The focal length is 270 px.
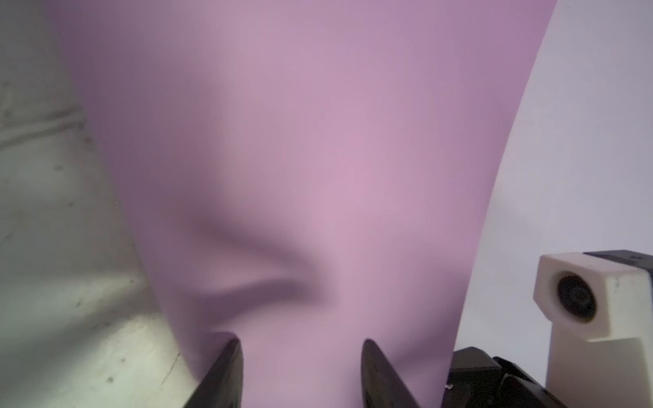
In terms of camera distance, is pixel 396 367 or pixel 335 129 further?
pixel 396 367

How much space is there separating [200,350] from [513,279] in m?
0.69

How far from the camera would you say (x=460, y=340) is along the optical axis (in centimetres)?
68.4

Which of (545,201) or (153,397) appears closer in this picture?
(153,397)

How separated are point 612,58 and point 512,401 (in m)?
0.65

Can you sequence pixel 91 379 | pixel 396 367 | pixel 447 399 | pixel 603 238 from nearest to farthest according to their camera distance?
pixel 91 379 → pixel 396 367 → pixel 447 399 → pixel 603 238

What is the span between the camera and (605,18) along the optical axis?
1.717 feet

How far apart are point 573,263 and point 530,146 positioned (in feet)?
1.85

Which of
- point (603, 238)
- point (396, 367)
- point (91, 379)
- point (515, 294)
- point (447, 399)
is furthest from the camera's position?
point (515, 294)

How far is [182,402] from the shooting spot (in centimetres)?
11.5

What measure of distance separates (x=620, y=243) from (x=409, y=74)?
69.0cm

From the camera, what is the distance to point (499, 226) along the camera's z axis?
2.051 ft

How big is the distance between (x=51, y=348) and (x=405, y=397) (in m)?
0.10

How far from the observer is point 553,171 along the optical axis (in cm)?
57.4

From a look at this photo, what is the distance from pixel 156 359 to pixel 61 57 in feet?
0.33

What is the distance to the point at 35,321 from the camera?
0.228 feet

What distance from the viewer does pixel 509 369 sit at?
0.577 ft

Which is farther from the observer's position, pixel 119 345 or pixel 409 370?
pixel 409 370

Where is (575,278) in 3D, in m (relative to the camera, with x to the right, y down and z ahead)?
(0.115, 0.033, 0.135)

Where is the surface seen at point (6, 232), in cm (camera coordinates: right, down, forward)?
(-8.2, 0.7, 6.2)

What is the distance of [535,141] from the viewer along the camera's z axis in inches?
23.00

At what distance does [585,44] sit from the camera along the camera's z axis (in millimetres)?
538

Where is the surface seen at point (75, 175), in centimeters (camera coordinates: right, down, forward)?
(-7.2, -0.8, 7.1)
